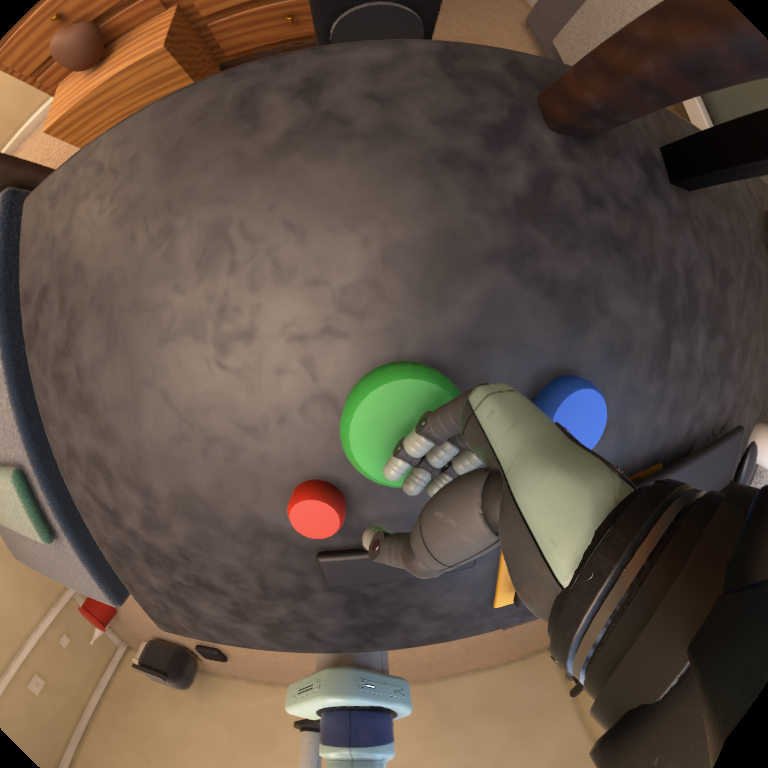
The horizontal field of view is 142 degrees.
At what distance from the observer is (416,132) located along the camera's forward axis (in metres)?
0.191

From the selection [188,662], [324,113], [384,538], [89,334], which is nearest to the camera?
[384,538]

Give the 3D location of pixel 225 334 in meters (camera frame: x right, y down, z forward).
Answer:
(-0.126, -0.039, 0.223)

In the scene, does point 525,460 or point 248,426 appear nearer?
point 525,460

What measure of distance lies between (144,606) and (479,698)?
241.6 cm

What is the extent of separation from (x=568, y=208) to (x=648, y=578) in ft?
0.925

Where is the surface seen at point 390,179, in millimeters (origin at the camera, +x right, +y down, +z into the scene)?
(5, -155, 201)

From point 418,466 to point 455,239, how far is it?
0.548 ft

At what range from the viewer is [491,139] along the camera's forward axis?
0.634 feet

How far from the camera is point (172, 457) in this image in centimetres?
24.6

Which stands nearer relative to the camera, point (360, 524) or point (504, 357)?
point (504, 357)

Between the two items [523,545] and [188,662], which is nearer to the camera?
[523,545]

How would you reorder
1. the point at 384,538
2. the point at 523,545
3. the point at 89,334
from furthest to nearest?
the point at 89,334 → the point at 384,538 → the point at 523,545

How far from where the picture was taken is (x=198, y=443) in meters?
0.243

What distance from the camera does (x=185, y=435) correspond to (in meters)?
0.241

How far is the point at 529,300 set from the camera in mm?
228

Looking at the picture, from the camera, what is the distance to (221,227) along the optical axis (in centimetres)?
20.2

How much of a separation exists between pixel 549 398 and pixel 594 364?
0.069m

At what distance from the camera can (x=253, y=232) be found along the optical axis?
0.205 meters

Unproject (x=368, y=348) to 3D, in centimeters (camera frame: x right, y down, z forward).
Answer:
(-1.2, -2.7, 23.1)

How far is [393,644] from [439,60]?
0.678 meters

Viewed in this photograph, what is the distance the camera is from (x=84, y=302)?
203 mm

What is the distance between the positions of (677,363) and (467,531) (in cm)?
36.4
